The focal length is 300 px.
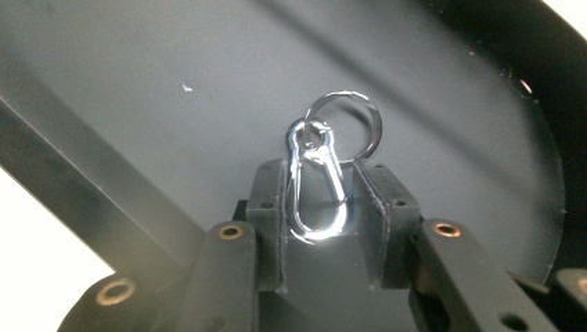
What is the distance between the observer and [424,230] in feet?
0.227

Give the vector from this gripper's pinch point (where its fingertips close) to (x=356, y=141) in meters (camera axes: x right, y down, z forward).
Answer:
(0.017, -0.016, 0.011)

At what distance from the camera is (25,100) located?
128mm

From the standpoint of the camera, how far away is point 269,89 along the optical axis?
0.126 metres

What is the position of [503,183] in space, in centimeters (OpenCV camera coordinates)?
(8.7, 0.7, 12.3)

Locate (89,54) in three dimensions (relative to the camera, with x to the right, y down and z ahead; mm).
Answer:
(-88, -48, 128)

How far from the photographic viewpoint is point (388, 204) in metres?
0.075

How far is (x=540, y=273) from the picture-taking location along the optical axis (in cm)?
12.1

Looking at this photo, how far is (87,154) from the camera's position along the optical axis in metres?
0.127

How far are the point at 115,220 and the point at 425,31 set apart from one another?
15.0cm

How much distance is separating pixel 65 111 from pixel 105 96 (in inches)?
0.73

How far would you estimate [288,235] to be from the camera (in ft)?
0.382

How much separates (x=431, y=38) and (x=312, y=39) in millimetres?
50

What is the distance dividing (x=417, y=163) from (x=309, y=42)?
6.8 cm

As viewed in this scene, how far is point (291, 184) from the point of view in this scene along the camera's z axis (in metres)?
0.103

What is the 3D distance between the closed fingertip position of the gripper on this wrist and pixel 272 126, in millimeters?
32

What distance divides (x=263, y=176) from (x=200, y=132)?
50 millimetres

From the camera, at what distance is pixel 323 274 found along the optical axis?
0.123 meters

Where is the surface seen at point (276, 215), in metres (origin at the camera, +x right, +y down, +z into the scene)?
(-0.004, 0.012, 0.074)

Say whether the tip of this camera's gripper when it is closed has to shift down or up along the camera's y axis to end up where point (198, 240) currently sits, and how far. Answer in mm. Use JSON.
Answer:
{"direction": "down", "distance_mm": 24}

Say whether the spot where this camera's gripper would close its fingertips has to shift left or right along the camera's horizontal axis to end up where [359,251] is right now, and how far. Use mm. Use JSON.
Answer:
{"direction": "right", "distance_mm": 18}

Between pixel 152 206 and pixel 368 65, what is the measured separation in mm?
108
